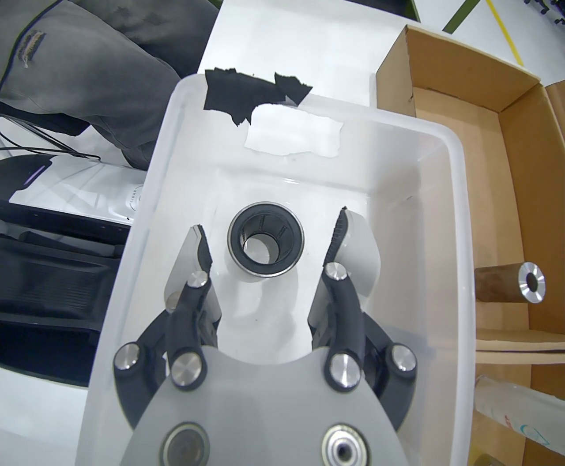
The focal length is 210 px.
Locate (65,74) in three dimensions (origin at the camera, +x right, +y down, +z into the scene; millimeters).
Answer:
(-325, -231, 293)

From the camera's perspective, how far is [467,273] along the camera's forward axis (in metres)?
0.122

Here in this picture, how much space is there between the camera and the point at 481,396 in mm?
182

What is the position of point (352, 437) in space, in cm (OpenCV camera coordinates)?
(1.7, 4.9, 4.5)

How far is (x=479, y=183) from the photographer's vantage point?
10.00 inches

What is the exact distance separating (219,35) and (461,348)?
40.8cm

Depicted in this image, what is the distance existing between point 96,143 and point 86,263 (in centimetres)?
28.7

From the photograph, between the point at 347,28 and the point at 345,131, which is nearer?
the point at 345,131

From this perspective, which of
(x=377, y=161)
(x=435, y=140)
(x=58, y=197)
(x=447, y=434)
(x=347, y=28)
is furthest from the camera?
(x=58, y=197)

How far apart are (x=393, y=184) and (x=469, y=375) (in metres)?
0.155

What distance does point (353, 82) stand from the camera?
27.7 cm

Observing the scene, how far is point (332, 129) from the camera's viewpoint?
0.516ft

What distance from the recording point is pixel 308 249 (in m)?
0.215

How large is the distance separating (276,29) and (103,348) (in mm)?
394

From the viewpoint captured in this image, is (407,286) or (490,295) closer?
(407,286)

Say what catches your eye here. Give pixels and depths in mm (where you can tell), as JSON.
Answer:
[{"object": "metal cylinder", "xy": [510, 282]}, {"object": "black ring-shaped bearing sleeve", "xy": [266, 245]}, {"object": "white plastic bin", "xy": [446, 221], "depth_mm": 137}]

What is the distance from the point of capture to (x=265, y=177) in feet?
0.750

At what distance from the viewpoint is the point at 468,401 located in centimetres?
10.3
